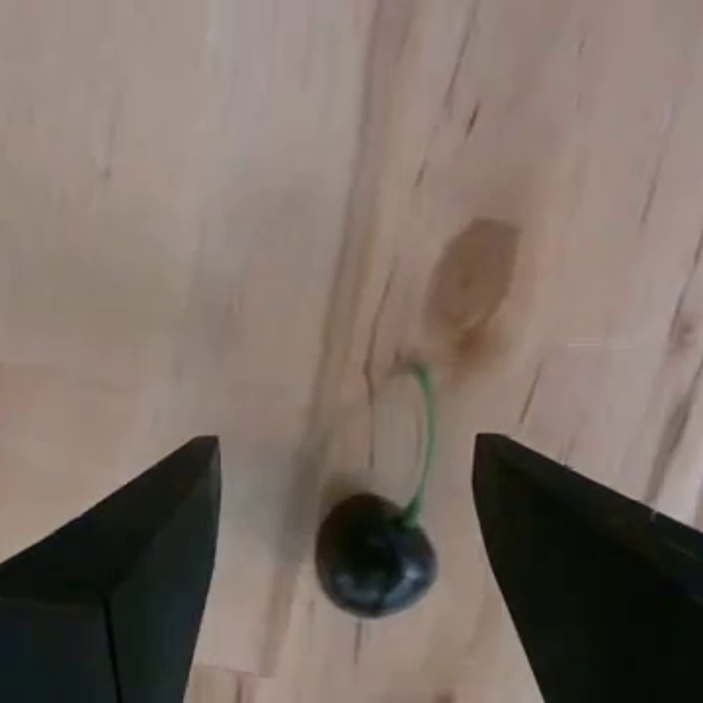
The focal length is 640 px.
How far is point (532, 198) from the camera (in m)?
0.137
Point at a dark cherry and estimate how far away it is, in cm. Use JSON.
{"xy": [375, 553], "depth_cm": 14.2}
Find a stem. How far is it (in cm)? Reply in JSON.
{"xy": [420, 370], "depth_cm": 14.2}
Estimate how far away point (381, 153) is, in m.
0.135
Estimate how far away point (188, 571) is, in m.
0.083
